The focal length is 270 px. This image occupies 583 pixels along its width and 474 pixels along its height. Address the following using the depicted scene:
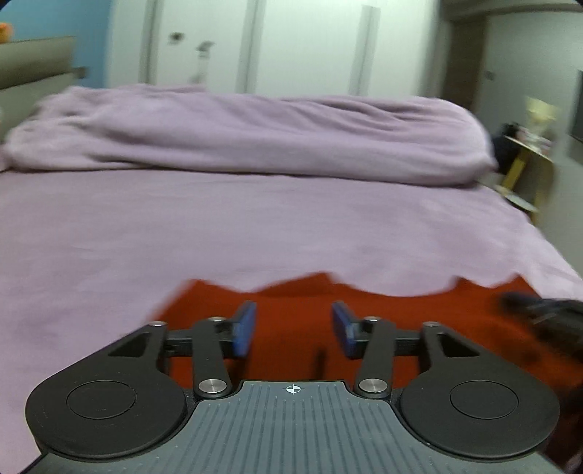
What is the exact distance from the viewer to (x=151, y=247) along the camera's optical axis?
0.284 m

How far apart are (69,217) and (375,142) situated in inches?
23.85

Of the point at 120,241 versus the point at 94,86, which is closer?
the point at 120,241

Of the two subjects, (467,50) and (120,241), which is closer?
(120,241)

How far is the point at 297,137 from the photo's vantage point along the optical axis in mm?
513

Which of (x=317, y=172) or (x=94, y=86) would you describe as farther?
(x=94, y=86)

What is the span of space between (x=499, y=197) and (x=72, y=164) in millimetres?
1128

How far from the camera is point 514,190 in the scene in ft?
5.403

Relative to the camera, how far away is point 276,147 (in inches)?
19.45

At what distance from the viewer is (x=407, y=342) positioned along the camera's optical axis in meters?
0.088

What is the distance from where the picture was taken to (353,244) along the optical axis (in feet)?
1.130

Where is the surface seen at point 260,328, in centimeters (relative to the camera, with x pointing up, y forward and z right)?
(-6.4, 19.6, -2.4)

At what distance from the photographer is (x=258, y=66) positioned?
60.34 inches

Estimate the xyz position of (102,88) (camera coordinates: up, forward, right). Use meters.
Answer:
(1.155, 1.421, -1.425)

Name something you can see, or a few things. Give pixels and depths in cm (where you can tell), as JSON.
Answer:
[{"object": "yellow side table", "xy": [525, 171]}, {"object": "rumpled purple duvet", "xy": [255, 135], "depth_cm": 50.0}, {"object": "purple bed sheet", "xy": [255, 226], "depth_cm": 35.1}, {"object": "red garment", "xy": [295, 303], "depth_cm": 22.3}]

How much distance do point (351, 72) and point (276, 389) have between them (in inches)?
77.59

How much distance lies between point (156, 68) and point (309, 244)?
191.3 centimetres

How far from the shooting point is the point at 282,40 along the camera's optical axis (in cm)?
144.2
